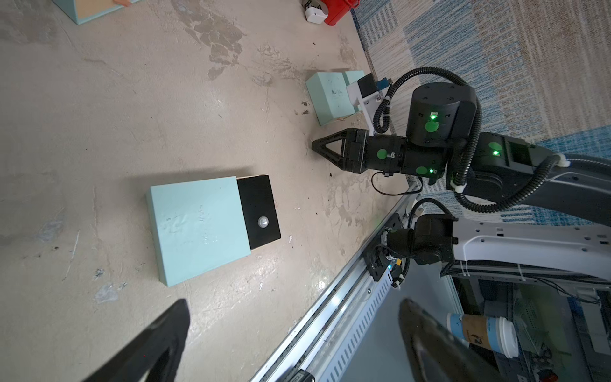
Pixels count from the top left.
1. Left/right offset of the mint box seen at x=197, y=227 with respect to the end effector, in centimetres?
10.1 centimetres left to line up with the mint box seen at x=197, y=227.
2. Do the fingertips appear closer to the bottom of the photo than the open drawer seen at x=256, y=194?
Yes.
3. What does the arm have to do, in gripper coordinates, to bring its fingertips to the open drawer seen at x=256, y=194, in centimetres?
In the end effector's own frame, reaching the open drawer seen at x=256, y=194 takes a move of 5.1 centimetres left, 4.8 centimetres down and 18.2 centimetres forward.
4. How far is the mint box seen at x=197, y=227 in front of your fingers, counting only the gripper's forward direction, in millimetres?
116 millimetres.
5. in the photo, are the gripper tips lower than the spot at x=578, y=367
No.
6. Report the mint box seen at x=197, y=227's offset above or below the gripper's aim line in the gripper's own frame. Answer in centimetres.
In gripper coordinates, the vertical correction needed to align with the mint box seen at x=197, y=227 is 4.8 centimetres down.
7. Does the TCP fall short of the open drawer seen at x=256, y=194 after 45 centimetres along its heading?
No.
